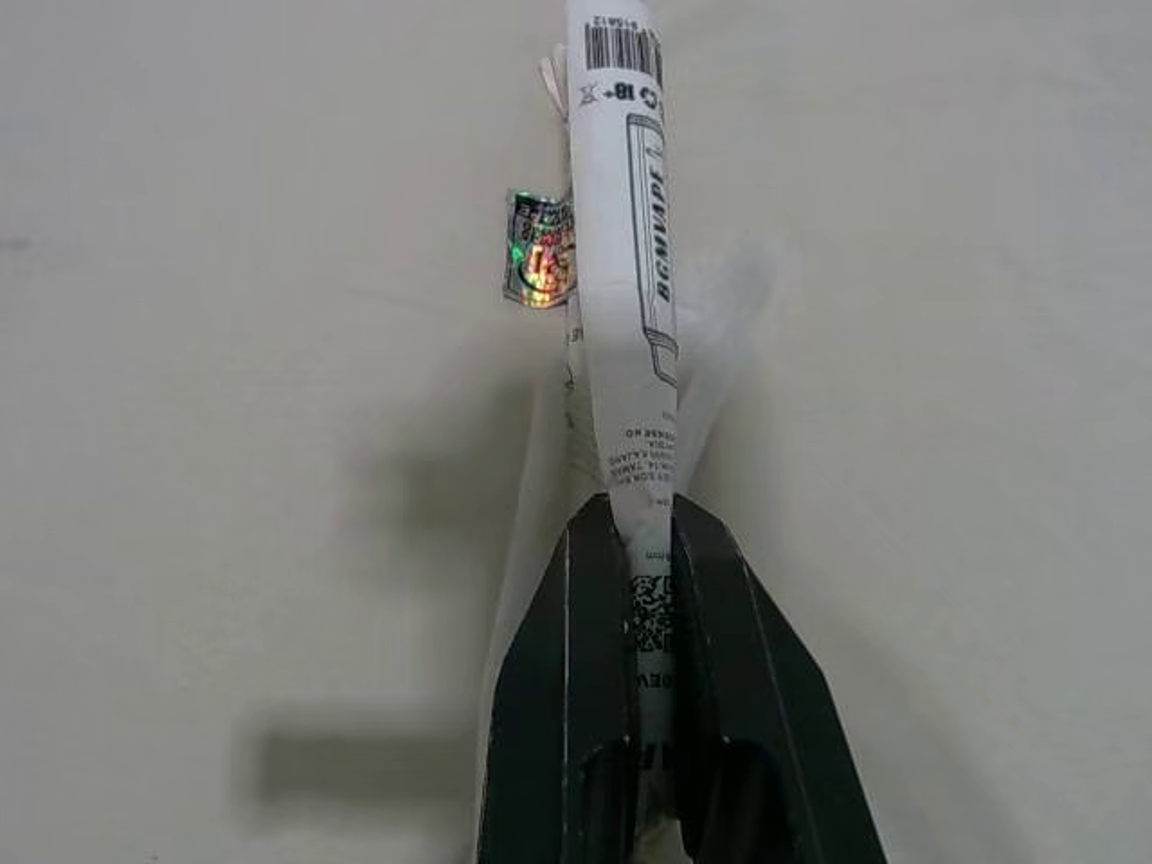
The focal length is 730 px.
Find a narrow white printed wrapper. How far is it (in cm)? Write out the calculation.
Position in the image: (614, 45)
Endpoints: (593, 410), (675, 406)
Span in the image = √((675 − 593)² + (410 − 406)²) = 82 px
Real span ≈ 1.1 cm
Depth = focal length × real span ÷ span in the image = 730 × 1.1 ÷ 82 = 9.8 cm
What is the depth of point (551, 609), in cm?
7.4
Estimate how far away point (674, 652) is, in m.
0.08
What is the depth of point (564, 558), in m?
0.08
